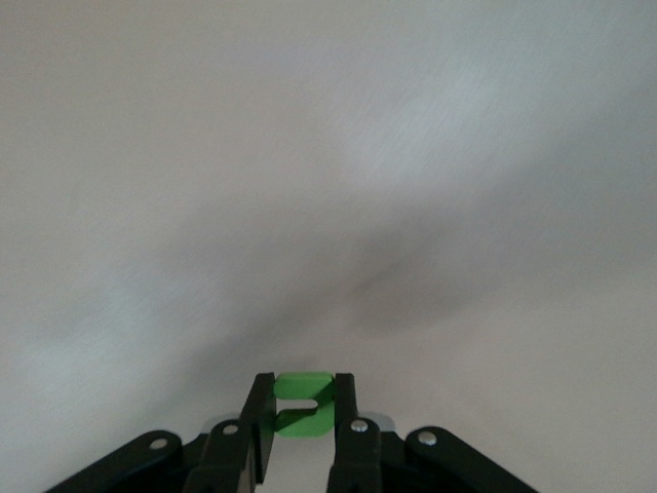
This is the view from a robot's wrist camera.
From the camera, how far is the green letter near [305, 386]?

5.9 inches

Which sits in front relative to the camera, the spot at pixel [527, 220] or the spot at pixel [122, 414]?

the spot at pixel [527, 220]

For the log: distance between the spot at pixel [610, 313] and the green letter near [305, 386]?

6.5 inches

